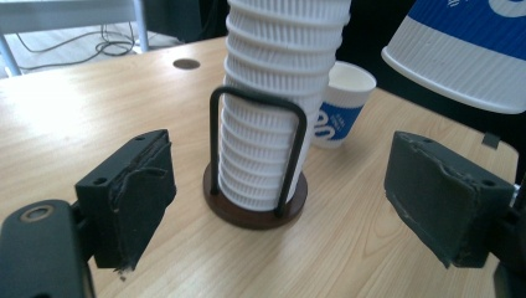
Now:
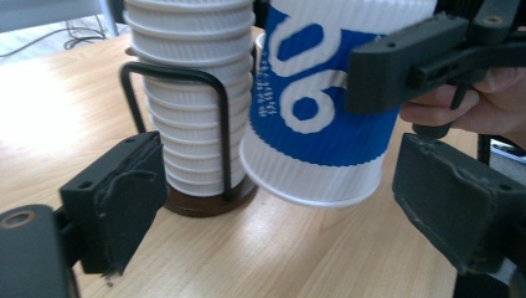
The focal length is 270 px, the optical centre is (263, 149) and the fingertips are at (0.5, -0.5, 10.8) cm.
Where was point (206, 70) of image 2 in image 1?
[293, 99]
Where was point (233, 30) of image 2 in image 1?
[323, 69]
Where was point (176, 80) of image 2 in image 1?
[264, 105]
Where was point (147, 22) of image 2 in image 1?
[253, 56]
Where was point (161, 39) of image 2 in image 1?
[262, 70]
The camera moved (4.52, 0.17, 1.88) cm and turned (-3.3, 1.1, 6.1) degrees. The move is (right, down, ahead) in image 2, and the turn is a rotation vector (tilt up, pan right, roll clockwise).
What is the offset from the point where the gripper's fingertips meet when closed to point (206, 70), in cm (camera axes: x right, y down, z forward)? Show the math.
Same point in image 1: (293, 99)
Lens distortion: small
Corrected for the turn = (293, 99) rotated by (3.3, -1.1, -6.1) degrees = (282, 80)
Disparity in x = 282 − 206 = 76 px
Pixels from centre = 282 − 263 = 19 px
Depth = (focal length × move right − pixels from centre × move ahead) / disparity = (270 × 4.52 − 19 × 1.88) / 76 = (1220.4 − 35.72) / 76 = 1184.68 / 76 = 15.6 cm
Right of the camera = (x − centre x) × depth / focal length = (206 − 263) × 15.6 / 270 = -3.3 cm
Down from the camera = (y − centre y) × depth / focal length = (70 − 149) × 15.6 / 270 = -4.6 cm
From the fingertips = (right, down, depth) − fingertips = (-3.3, -4.6, 15.6) − (0.5, -0.5, 10.8) = (-3.8, -4.1, 4.8) cm
Between the fingers? no
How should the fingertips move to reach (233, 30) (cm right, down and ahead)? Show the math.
Same point in image 1: (323, 69)
Lens distortion: small
Corrected for the turn = (323, 69) rotated by (3.3, -1.1, -6.1) degrees = (309, 46)
Disparity in x = 309 − 233 = 76 px
Pixels from centre = 309 − 263 = 46 px
Depth = (focal length × move right − pixels from centre × move ahead) / disparity = (270 × 4.52 − 46 × 1.88) / 76 = (1220.4 − 86.48) / 76 = 1133.92 / 76 = 14.9 cm
Right of the camera = (x − centre x) × depth / focal length = (233 − 263) × 14.9 / 270 = -1.7 cm
Down from the camera = (y − centre y) × depth / focal length = (30 − 149) × 14.9 / 270 = -6.6 cm
From the fingertips = (right, down, depth) − fingertips = (-1.7, -6.6, 14.9) − (0.5, -0.5, 10.8) = (-2.2, -6.1, 4.1) cm
Between the fingers? no
